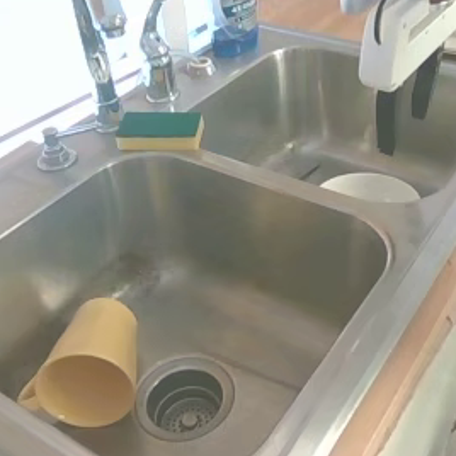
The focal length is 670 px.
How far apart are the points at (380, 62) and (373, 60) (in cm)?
0.7
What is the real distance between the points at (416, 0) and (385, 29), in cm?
4.6
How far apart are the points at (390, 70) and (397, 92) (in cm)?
5.7
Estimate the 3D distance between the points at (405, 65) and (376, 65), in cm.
3.7
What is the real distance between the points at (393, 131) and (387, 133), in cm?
0.9
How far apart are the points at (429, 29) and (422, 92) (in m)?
0.113
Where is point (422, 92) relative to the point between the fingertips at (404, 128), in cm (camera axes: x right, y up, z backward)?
2.4, 4.1, -1.2
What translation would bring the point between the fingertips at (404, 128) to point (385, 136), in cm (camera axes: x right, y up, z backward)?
-2.7, -1.1, 4.2
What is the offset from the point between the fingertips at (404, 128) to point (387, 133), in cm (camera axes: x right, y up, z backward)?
-2.6, -0.8, 4.6
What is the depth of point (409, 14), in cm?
60.6
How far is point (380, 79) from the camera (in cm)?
62.2
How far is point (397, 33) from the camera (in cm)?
59.8
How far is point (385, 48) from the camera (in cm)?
60.7
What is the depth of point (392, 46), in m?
0.603
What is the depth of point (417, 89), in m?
0.769
